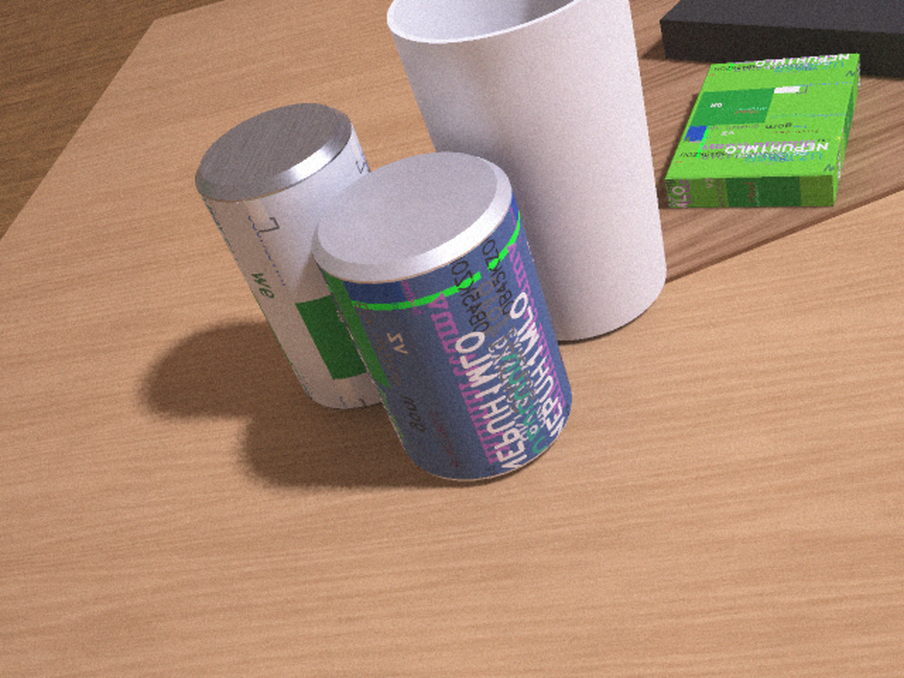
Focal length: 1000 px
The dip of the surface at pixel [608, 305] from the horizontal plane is 87°.
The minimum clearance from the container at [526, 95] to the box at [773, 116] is 2 centimeters.
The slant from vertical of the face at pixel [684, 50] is 0°.
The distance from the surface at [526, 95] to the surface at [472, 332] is 9 centimeters.
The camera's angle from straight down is 52°.
